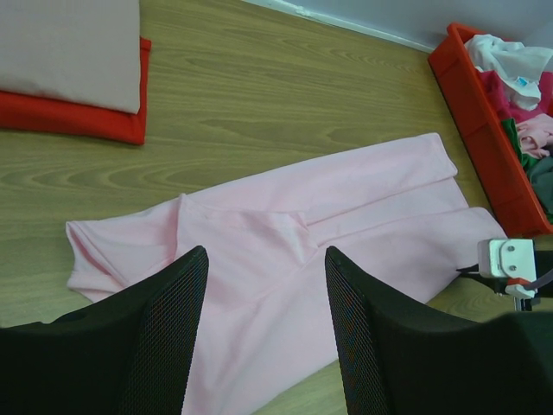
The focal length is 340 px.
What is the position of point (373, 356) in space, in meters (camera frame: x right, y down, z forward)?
(0.021, 0.032, 0.075)

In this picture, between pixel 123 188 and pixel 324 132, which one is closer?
pixel 123 188

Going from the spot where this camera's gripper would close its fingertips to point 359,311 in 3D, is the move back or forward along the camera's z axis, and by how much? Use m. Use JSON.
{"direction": "back", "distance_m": 0.061}

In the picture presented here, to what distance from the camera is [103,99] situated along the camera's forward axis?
332mm

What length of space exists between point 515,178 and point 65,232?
0.656 m

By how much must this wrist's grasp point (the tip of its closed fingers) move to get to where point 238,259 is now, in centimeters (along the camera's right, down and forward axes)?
(-3.5, 3.1, 20.2)

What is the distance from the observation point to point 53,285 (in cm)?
28.8

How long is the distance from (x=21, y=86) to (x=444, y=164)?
59.9 centimetres

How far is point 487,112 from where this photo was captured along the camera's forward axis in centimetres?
59.6

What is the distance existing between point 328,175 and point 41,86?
333mm

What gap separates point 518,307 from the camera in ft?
1.259

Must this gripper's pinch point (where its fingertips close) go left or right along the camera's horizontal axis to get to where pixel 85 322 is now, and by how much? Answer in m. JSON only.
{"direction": "left", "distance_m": 0.034}

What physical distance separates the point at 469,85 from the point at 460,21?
176 mm

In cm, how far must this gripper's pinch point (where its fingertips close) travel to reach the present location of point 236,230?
21.9

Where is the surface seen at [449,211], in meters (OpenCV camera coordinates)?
(0.282, 0.000, 0.554)

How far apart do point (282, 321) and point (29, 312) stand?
22.5 centimetres

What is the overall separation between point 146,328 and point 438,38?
33.43 inches

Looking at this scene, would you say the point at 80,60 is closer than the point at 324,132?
Yes

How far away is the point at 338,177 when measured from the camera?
0.472m

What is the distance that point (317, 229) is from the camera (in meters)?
0.425

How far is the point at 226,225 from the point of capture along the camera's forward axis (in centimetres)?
36.3

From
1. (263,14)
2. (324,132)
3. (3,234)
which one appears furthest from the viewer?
(263,14)

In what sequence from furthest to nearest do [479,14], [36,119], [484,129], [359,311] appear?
1. [479,14]
2. [484,129]
3. [36,119]
4. [359,311]

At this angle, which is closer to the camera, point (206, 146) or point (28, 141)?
point (28, 141)

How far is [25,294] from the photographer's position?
27.7 cm

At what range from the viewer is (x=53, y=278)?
0.289m

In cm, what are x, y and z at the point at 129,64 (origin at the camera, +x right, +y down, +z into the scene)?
(-16.1, -15.8, 36.0)
